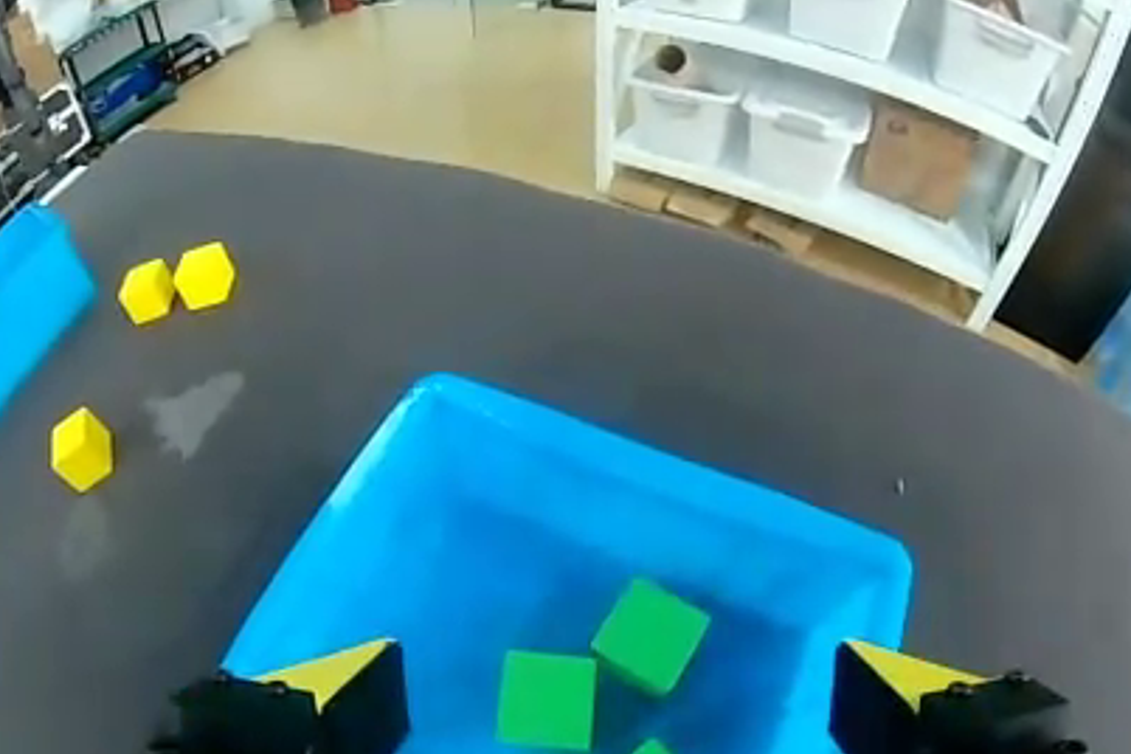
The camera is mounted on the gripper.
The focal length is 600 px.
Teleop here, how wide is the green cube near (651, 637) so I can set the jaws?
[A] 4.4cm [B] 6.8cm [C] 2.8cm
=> C
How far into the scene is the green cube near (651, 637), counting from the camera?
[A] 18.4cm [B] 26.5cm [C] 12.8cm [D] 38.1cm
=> A
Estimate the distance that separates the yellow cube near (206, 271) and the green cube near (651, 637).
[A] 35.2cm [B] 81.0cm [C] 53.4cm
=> A
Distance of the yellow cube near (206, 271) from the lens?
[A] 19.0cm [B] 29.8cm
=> B
